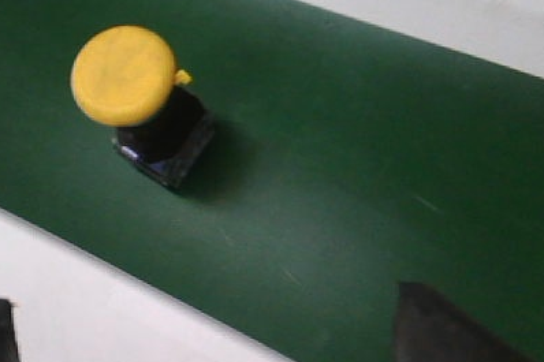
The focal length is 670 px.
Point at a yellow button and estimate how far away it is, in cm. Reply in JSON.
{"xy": [123, 78], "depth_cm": 22.6}
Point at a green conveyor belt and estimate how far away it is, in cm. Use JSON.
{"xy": [377, 157], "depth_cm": 28.2}
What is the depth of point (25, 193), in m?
0.309
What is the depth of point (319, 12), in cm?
30.8
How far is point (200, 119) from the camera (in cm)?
28.2
